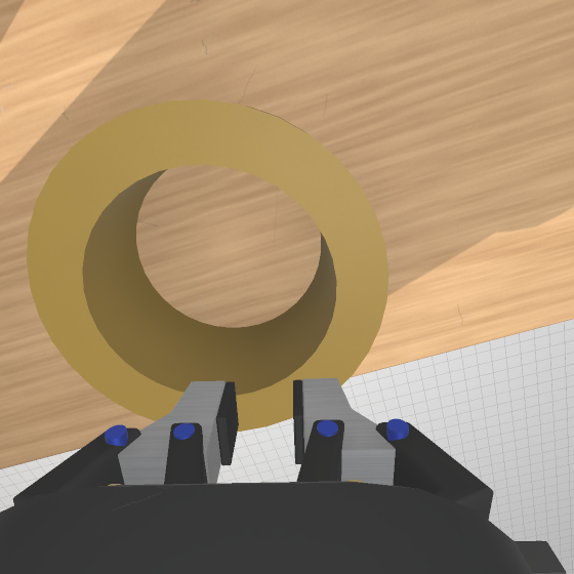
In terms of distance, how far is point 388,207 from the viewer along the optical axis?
159mm

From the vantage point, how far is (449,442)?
119.4cm

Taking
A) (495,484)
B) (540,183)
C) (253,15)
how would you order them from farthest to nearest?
(495,484), (540,183), (253,15)

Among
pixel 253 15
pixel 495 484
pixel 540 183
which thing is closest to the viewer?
pixel 253 15

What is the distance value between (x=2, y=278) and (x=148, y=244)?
0.213ft

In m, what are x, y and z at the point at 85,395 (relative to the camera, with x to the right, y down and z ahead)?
(-0.098, 0.052, 0.193)

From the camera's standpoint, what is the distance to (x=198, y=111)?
10.0 cm

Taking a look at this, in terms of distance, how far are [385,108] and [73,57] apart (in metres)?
0.111

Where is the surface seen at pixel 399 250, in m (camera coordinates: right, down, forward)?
(0.047, -0.015, 0.167)

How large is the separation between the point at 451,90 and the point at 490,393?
116.8cm

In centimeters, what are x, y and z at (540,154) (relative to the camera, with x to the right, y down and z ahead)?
(9.7, -5.1, 15.2)

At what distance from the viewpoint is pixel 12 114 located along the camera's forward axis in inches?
5.64

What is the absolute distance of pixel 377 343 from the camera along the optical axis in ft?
0.605

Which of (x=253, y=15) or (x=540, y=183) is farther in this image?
(x=540, y=183)

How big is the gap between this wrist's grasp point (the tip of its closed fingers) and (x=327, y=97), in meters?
0.107

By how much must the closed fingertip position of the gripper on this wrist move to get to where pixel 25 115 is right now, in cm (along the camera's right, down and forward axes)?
(-8.8, -9.4, 3.2)

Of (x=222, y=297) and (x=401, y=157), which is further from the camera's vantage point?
(x=222, y=297)

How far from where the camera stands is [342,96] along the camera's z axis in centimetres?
14.3

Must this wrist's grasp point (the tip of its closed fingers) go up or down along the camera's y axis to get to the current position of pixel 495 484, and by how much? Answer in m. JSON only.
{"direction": "down", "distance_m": 0.596}

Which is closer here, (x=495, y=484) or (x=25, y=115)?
(x=25, y=115)

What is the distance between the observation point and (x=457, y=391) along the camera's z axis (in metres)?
1.119

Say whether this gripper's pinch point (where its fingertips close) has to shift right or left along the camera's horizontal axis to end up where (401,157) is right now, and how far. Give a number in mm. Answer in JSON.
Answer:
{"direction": "right", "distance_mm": 50}

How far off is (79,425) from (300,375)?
134 mm

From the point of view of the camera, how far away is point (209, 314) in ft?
0.579

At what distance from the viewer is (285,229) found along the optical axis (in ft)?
0.531

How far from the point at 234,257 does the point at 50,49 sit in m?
0.095
